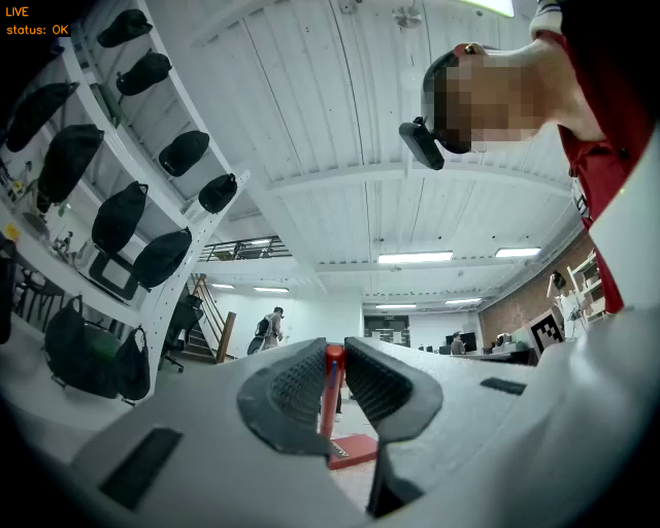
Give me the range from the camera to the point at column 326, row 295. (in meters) 4.41 m.
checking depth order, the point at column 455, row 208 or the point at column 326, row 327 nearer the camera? The point at column 455, row 208.
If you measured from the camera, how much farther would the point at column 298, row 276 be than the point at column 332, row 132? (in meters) 2.59 m.
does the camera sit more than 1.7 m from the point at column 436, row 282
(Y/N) Y.
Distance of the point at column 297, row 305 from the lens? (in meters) 4.35 m.
